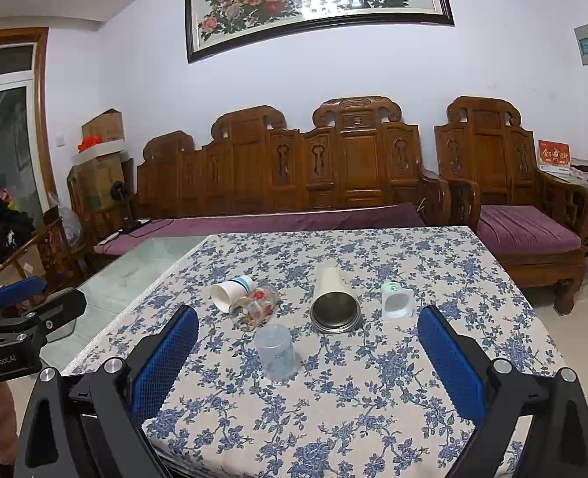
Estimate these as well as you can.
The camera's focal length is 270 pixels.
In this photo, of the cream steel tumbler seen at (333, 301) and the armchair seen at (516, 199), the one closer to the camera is the cream steel tumbler.
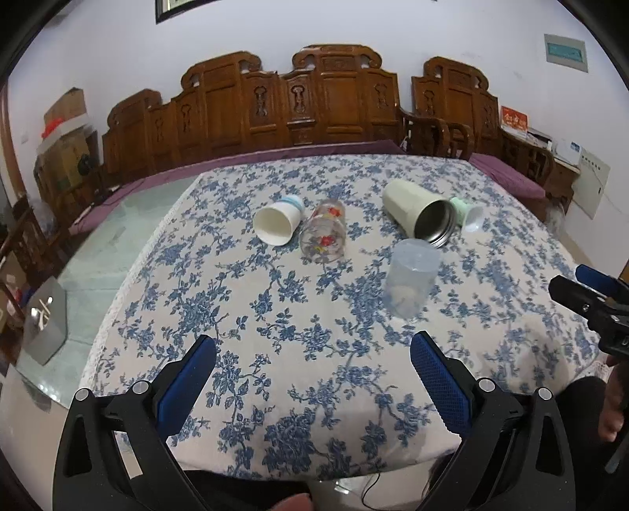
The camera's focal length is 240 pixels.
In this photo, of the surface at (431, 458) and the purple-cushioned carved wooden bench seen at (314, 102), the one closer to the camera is the surface at (431, 458).
